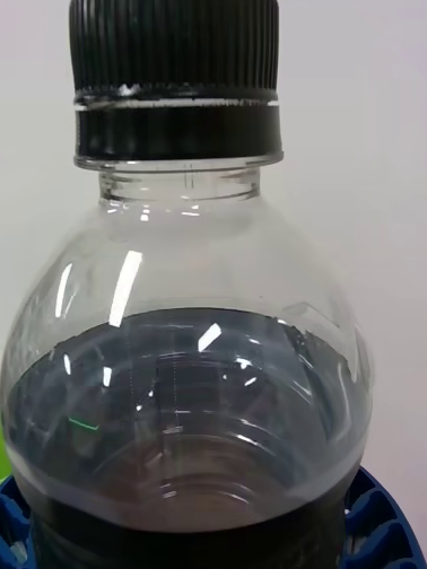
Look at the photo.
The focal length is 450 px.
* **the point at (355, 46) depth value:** 0.406 m
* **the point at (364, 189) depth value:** 0.422 m
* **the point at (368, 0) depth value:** 0.399 m
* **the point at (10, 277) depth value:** 0.545 m
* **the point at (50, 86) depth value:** 0.453 m
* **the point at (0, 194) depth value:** 0.510 m
